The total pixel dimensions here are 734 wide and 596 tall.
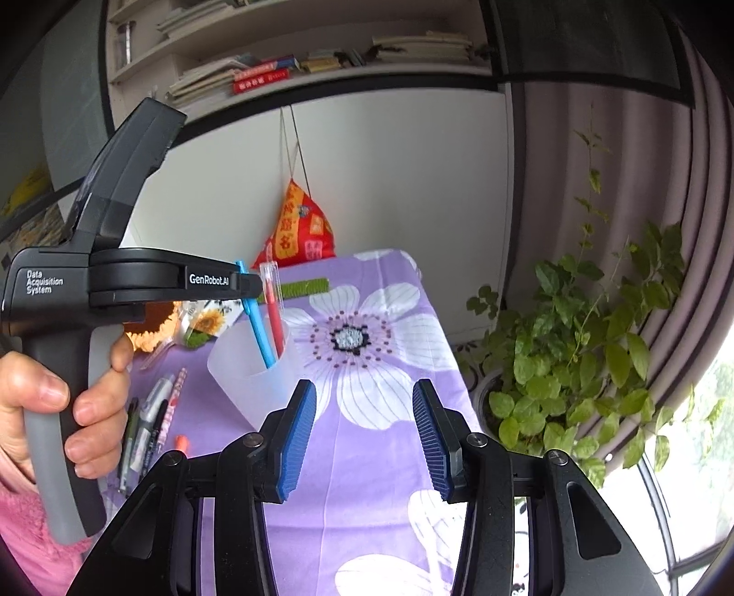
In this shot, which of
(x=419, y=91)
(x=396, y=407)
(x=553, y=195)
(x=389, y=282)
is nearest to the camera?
(x=396, y=407)

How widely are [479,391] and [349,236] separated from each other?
49.4 centimetres

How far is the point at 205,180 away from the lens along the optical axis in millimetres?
550

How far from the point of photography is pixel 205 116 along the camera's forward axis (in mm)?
466

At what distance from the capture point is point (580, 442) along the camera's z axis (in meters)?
0.31

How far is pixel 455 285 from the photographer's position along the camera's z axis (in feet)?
2.69

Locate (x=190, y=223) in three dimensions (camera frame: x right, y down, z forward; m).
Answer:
(-0.456, -0.234, 0.610)

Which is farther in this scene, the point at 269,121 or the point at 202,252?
the point at 202,252

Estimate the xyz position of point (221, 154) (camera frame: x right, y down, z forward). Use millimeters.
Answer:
(-334, -369, 521)

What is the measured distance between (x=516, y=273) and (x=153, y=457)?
3.262 feet

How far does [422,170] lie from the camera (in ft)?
1.99

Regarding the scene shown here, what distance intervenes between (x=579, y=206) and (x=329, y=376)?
625 mm

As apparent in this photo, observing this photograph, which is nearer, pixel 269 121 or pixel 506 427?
pixel 506 427

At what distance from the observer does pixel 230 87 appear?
46.0 cm

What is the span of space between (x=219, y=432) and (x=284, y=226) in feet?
1.38

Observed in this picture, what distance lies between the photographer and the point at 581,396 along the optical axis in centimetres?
39.9

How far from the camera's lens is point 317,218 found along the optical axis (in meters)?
0.54
